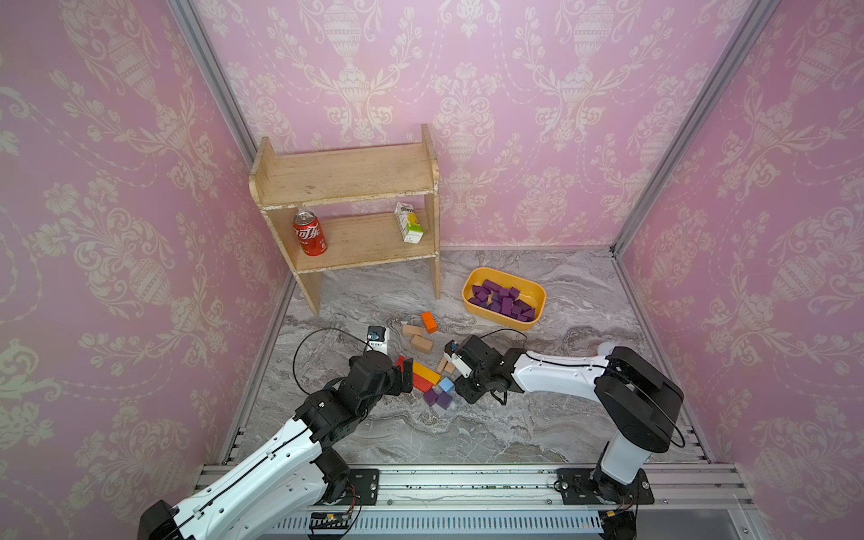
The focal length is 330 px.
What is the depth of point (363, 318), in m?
1.045
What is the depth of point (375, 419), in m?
0.856
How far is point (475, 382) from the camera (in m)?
0.775
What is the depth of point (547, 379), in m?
0.577
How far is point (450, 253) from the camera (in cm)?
122.8
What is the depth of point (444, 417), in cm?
85.6
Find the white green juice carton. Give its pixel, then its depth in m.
(411, 231), 0.906 m
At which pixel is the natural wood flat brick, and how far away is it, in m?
(421, 343), 0.960 m
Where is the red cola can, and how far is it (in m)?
(307, 228), 0.839 m
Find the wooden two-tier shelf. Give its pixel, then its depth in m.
(337, 209), 1.133 m
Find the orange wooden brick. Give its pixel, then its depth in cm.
(430, 325), 100.1 cm
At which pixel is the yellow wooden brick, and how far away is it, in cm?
(419, 370), 92.5 cm
